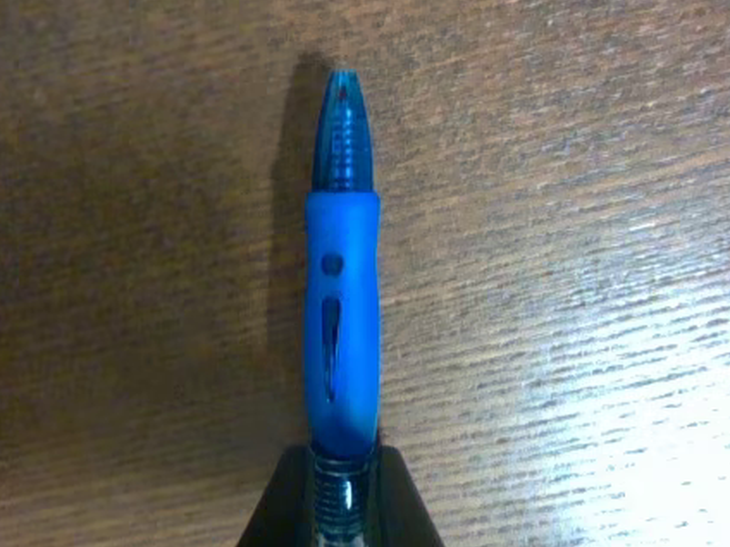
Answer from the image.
<question>What's the z-distance of pixel column 100, row 85 from the camera?</question>
<answer>Approx. 8.4 cm</answer>
<question>What's the z-distance of pixel column 107, row 511 from the camera?</question>
<answer>Approx. 10.1 cm</answer>
<question>What's the z-distance of pixel column 594, row 236 from the camera?</question>
<answer>Approx. 9.0 cm</answer>
<question>What's the z-distance of pixel column 446, row 239 from the camera?</question>
<answer>Approx. 9.0 cm</answer>
<question>What's the z-distance of pixel column 262, row 66 from the camera?</question>
<answer>Approx. 8.3 cm</answer>
<question>What's the z-distance of pixel column 500, row 454 from the camera?</question>
<answer>Approx. 9.8 cm</answer>
<question>Give me the depth of pixel column 309, row 203.</question>
<answer>Approx. 8.0 cm</answer>
<question>What's the distance between pixel column 594, row 236 and pixel column 100, row 85?</question>
<answer>Approx. 8.1 cm</answer>
